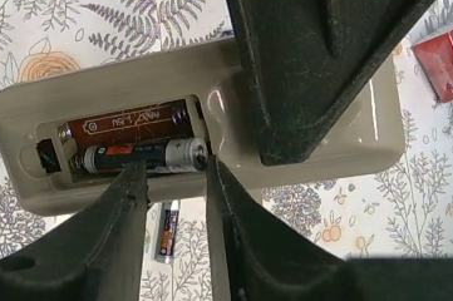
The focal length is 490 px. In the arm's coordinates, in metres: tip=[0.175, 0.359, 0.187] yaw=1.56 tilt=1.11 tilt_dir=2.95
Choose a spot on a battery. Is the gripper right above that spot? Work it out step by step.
Battery: pixel (178, 156)
Spot straight below the gripper: (175, 171)
Gap right in the image ~ 0.000 m
Gap up in the image ~ 0.004 m
Image right, in the arm's axes = (cos(yaw), sin(yaw)) = (cos(1.56), sin(1.56)) = (0.011, 1.000)
Image up, in the arm's axes = (-sin(yaw), cos(yaw)) = (-1.000, 0.011)
Move = gap right * image right + gap up * image up = 0.000 * (0.011, 1.000) + 0.004 * (-1.000, 0.011) = (-0.004, 0.000) m
Goal = tip + move = (0.175, 0.359) + (-0.004, 0.000) = (0.171, 0.359) m
Distance to move = sqrt((-0.004)**2 + 0.000**2) = 0.004 m
Lined up (within 0.02 m)? 0.004 < 0.02, so yes
